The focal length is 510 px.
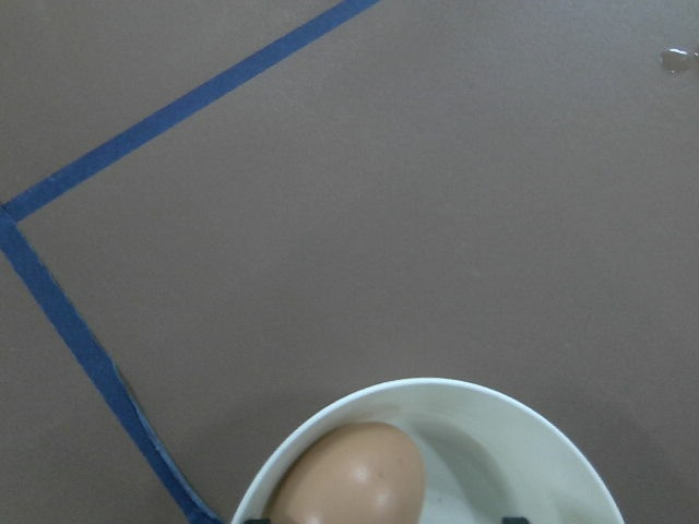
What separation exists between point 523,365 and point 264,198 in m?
0.129

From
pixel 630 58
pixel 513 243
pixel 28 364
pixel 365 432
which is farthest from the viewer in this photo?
pixel 630 58

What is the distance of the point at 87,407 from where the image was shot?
7.37 inches

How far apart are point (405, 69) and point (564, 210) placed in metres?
0.099

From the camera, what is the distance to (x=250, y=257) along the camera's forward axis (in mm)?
209

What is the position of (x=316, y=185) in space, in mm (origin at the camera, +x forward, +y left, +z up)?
(221, 15, 35)

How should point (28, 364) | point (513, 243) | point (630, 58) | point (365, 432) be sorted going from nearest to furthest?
1. point (365, 432)
2. point (28, 364)
3. point (513, 243)
4. point (630, 58)

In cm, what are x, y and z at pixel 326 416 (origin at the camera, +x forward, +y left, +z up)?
(15.9, 0.8, -4.7)

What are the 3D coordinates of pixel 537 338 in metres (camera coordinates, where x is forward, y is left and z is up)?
(0.213, -0.079, -0.031)

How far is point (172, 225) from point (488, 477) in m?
0.157

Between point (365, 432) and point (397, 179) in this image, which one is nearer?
point (365, 432)

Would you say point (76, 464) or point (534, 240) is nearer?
point (76, 464)

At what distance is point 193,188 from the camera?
0.705 ft

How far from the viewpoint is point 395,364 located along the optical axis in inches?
8.03

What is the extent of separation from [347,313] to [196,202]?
0.079 metres

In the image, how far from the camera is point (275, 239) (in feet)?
0.698

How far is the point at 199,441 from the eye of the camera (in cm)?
18.8

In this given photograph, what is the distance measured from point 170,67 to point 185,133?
0.034 metres

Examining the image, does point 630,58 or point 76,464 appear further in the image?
point 630,58

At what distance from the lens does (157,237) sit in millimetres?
207

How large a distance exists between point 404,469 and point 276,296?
3.25 inches

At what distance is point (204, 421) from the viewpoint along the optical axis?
0.624ft

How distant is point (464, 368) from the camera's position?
0.207 m
